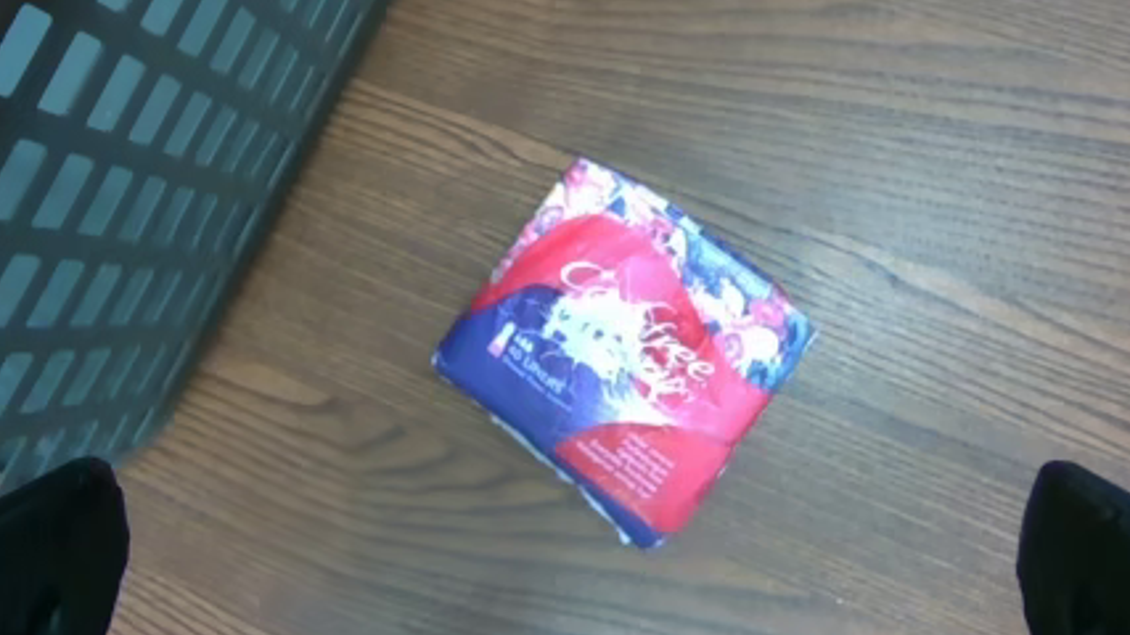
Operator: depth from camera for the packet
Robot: 14.5 inches
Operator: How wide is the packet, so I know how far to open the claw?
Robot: 5.2 inches
